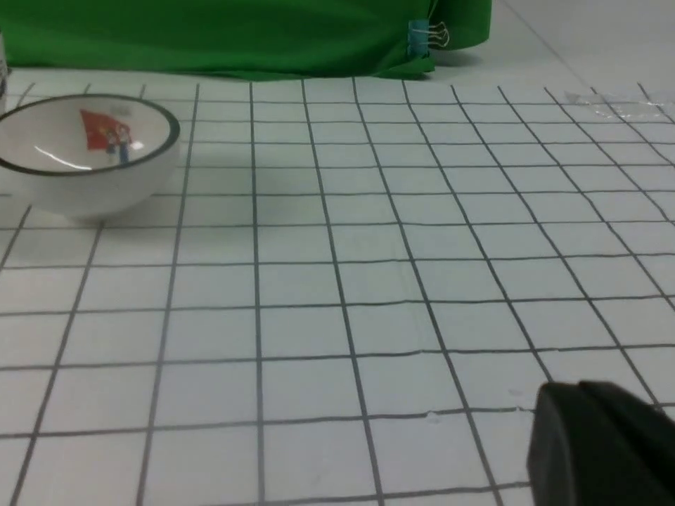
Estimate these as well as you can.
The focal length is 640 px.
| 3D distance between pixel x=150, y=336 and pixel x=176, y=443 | 7.0 cm. |
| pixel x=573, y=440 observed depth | 9.1 cm. |
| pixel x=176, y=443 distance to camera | 27.6 cm. |
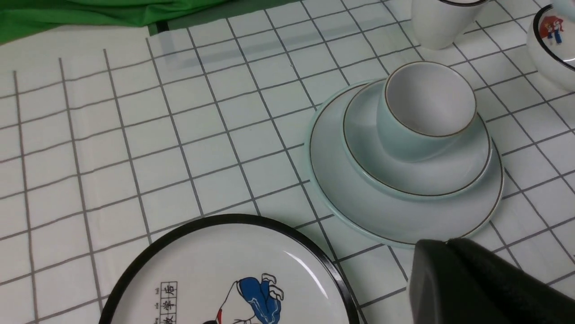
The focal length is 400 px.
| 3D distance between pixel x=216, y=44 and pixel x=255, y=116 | 11.2 cm. |
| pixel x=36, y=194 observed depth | 36.6 cm. |
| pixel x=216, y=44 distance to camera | 46.4 cm. |
